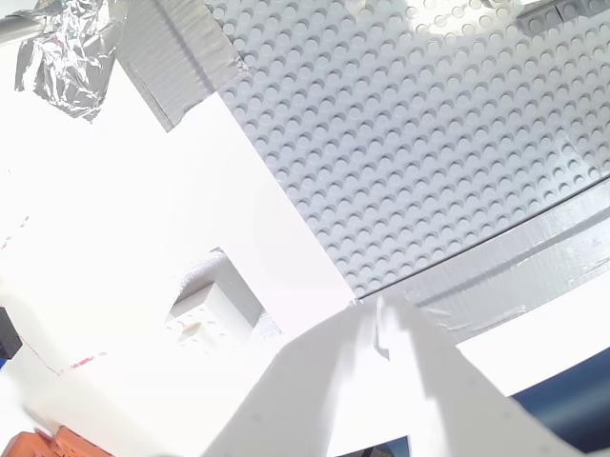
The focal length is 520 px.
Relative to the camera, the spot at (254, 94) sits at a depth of 203 millimetres.
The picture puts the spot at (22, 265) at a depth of 264 millimetres.
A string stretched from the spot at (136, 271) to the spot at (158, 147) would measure 72 millimetres.
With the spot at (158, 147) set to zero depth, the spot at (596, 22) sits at -54 millimetres.
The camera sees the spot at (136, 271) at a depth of 251 millimetres.
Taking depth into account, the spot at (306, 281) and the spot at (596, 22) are 175 millimetres apart.
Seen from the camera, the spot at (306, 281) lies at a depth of 237 millimetres.
